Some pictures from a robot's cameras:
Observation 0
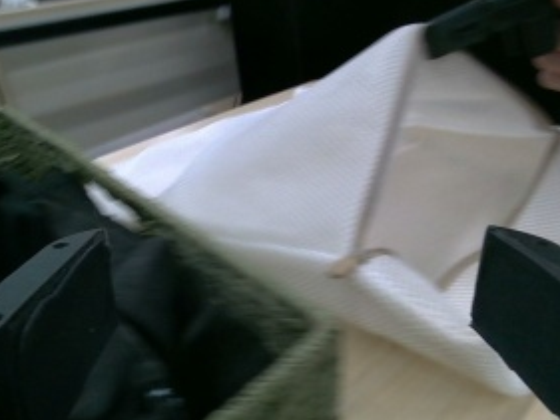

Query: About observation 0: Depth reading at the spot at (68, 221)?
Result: ~218 mm
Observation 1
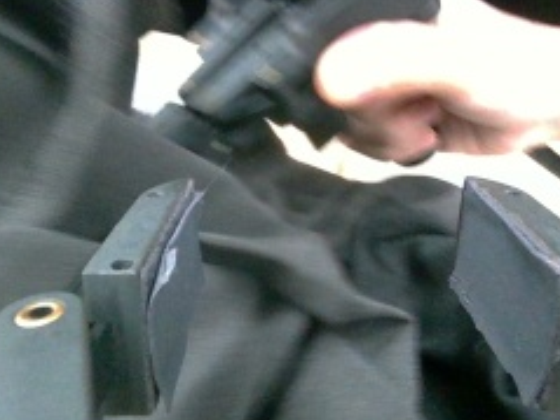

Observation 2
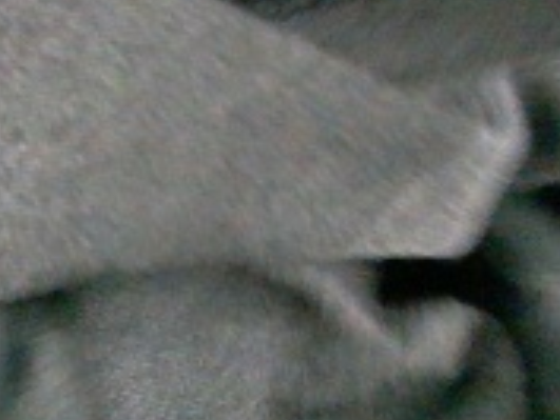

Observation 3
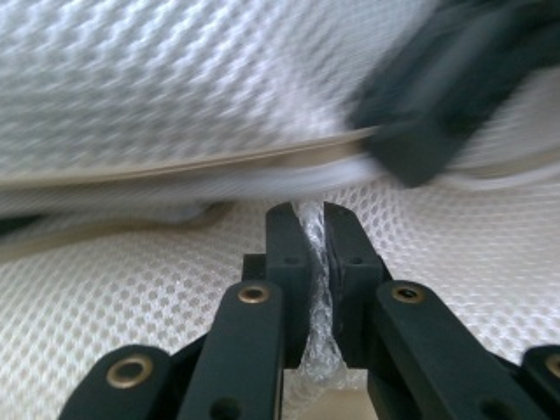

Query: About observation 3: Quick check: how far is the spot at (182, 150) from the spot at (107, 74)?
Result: ~22 mm
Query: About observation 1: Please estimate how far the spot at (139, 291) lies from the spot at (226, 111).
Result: ~109 mm
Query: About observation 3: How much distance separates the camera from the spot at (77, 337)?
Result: ~95 mm
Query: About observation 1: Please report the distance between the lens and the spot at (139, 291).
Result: ~70 mm
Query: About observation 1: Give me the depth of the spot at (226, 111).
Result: ~170 mm
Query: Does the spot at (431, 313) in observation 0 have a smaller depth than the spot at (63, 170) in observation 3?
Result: no
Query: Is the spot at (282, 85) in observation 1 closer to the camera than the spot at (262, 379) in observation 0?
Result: no
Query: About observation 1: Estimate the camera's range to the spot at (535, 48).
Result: ~197 mm
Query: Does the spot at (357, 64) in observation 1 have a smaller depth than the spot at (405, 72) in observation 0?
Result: yes
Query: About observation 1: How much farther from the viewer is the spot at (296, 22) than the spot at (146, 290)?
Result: ~88 mm
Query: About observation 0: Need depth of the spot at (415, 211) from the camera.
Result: ~362 mm
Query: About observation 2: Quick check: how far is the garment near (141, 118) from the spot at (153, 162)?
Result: ~5 mm
